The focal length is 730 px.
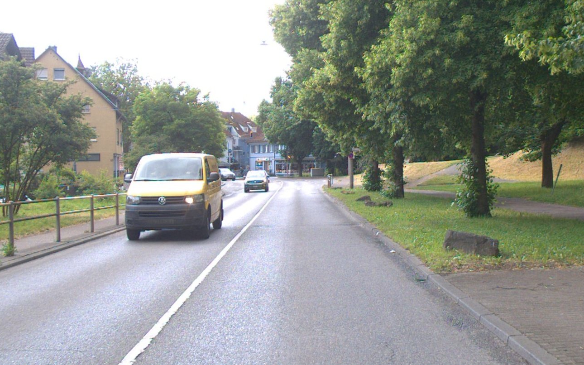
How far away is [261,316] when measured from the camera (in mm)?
7970

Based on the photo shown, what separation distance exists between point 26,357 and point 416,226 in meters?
12.2

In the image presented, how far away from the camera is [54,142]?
22.5 meters

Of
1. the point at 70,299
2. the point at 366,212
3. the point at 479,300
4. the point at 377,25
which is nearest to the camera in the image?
the point at 479,300

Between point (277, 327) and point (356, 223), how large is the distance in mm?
14194

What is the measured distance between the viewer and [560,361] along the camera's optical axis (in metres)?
5.68

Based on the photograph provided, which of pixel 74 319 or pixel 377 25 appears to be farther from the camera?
pixel 377 25

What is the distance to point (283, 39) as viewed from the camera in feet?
107

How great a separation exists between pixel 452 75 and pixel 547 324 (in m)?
9.62

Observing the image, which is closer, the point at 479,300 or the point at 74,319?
the point at 74,319

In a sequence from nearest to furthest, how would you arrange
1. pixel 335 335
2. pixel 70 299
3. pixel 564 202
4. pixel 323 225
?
pixel 335 335, pixel 70 299, pixel 323 225, pixel 564 202

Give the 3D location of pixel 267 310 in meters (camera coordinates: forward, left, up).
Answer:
(8.24, 0.28, -1.37)

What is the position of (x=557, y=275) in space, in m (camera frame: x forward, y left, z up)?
(9.90, -3.62, -1.21)

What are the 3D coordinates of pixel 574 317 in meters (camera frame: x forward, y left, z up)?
(7.34, -2.87, -1.30)

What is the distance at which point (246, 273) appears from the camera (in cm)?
1117

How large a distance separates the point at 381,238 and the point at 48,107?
1093cm

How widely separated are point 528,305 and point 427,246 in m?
4.95

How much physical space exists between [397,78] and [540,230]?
174 inches

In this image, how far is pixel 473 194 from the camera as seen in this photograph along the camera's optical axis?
20.2 metres

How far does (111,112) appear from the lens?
6948 cm

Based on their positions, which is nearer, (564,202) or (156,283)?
(156,283)

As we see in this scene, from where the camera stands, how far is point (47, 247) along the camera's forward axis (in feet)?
47.6

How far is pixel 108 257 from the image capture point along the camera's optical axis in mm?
13365
